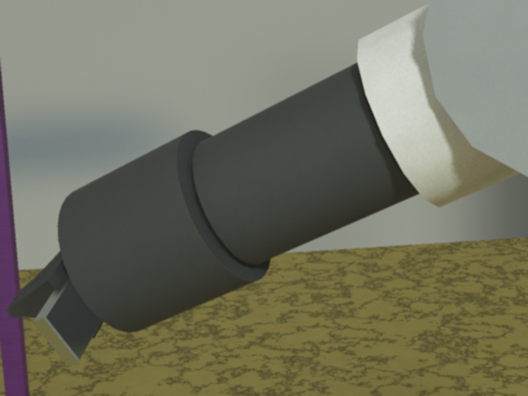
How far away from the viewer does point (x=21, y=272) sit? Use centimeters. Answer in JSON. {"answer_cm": 433}
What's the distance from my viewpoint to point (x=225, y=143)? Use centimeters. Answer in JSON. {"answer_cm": 34}
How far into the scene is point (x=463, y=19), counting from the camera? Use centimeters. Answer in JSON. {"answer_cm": 28}
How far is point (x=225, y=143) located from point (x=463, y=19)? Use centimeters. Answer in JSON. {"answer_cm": 10}
